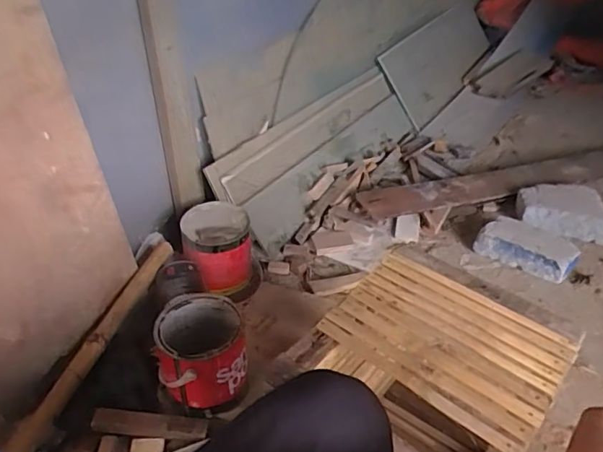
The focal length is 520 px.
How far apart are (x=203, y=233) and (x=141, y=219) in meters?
0.21

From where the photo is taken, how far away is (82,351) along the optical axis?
36.86 inches

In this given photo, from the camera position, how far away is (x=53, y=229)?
0.91m

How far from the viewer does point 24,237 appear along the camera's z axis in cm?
87.8

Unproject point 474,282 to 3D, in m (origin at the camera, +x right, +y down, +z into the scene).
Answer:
(0.235, 0.077, 0.715)

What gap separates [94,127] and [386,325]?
2.692 ft

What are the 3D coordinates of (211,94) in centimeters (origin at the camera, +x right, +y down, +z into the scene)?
(-22.4, -32.8, 128.7)

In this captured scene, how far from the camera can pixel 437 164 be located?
160.4cm

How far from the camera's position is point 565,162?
1548mm

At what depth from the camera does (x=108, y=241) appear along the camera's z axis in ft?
3.31

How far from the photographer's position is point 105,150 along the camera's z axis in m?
1.17

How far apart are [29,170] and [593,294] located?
1171 mm

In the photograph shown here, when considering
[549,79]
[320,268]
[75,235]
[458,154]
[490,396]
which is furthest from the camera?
[549,79]

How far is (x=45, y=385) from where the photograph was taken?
930 millimetres

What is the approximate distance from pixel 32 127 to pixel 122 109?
304 mm

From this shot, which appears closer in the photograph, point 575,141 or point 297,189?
point 297,189

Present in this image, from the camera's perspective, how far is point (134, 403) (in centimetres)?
90.1

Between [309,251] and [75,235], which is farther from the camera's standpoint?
[309,251]

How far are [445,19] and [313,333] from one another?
6.603 ft

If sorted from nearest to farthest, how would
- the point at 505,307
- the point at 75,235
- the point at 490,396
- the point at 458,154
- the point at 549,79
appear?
the point at 490,396 → the point at 505,307 → the point at 75,235 → the point at 458,154 → the point at 549,79

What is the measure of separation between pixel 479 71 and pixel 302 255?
4.619 ft

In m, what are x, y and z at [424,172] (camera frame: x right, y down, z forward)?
(0.369, -0.161, 1.562)
